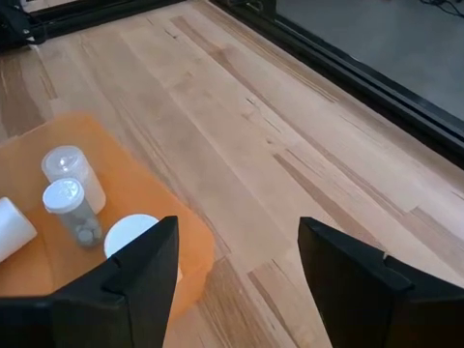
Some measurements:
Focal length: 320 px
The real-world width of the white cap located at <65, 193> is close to 26 millimetres.
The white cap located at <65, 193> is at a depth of 217 millimetres.
